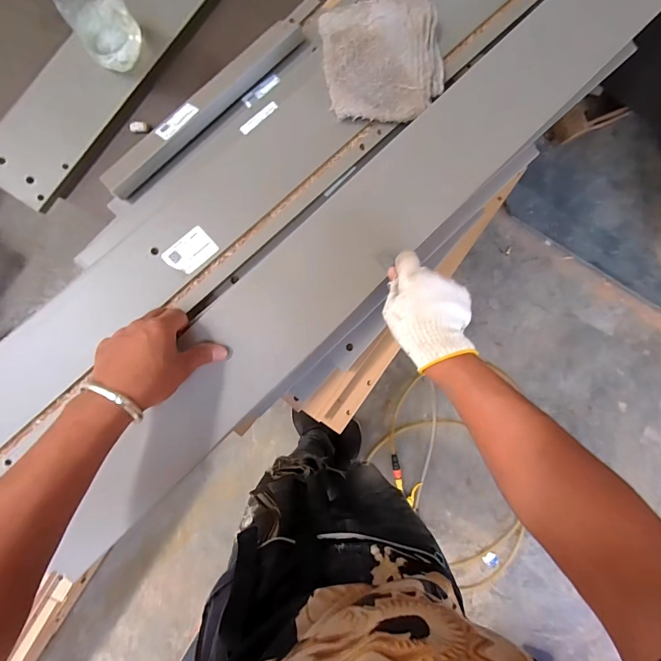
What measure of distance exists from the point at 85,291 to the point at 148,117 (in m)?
0.337

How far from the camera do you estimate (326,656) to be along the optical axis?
31.2 centimetres

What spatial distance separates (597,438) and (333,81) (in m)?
1.391

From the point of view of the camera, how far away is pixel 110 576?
3.748 ft

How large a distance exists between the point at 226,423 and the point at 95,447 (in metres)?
0.147

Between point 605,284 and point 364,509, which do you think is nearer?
point 364,509

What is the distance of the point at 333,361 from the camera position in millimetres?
549

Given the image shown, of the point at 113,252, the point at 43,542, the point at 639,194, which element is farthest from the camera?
the point at 639,194

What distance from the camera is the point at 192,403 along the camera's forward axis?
0.431m

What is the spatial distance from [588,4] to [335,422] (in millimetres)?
769

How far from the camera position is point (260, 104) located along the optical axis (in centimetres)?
50.0

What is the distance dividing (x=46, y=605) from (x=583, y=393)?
1673 millimetres

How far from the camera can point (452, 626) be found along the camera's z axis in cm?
33.0

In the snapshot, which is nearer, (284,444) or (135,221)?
(135,221)

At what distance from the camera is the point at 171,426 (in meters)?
0.434

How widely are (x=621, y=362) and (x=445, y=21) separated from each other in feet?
4.381

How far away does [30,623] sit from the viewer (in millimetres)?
898

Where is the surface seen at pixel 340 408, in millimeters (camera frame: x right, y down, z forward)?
(17, 128, 618)

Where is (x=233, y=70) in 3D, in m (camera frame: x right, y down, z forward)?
(-0.132, -0.354, 0.500)

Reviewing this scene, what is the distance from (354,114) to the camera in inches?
18.68

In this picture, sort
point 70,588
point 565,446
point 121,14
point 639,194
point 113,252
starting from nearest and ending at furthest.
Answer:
point 565,446 < point 113,252 < point 121,14 < point 70,588 < point 639,194

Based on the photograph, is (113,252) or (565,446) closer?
(565,446)

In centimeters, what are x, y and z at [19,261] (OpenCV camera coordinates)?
(-95.1, -21.1, 115.2)
